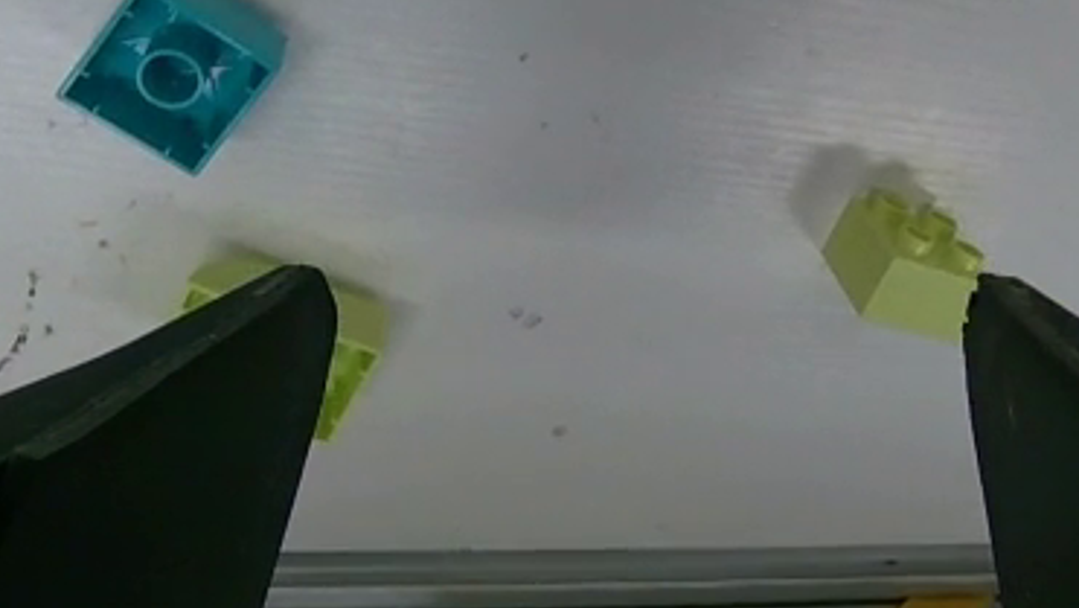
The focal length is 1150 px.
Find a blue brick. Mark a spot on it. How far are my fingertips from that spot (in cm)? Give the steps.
Where the fingertips would meet: pixel (628, 298), depth ≈ 14.9 cm
Blue brick: pixel (187, 56), depth ≈ 23.1 cm
Forward = object depth - fingertip depth = 23.1 - 14.9 = 8.2 cm
Right of the fingertips ≈ -9.3 cm
Down from the fingertips ≈ -4.0 cm
Distance = √(forward² + right² + down²) = √(8.2² + (-9.3)² + (-4.0)²) = 13.0 cm
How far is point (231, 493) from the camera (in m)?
0.120
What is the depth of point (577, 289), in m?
0.301
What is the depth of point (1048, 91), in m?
0.302
